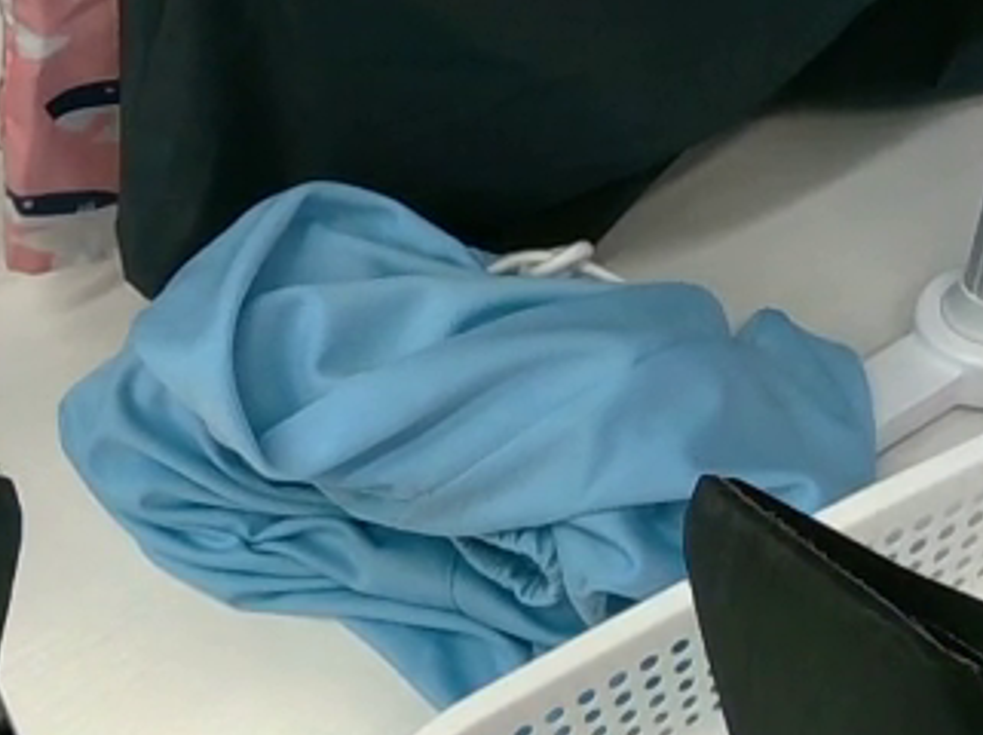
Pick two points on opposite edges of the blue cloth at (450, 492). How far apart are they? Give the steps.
Real size ~ 15.8 cm
Endpoints: (399, 669), (513, 278)
Size in pixels = sqrt((513 - 399)**2 + (669 - 278)**2) = 407 px
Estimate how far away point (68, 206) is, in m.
0.557
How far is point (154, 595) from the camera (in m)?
0.504
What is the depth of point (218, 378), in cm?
38.4
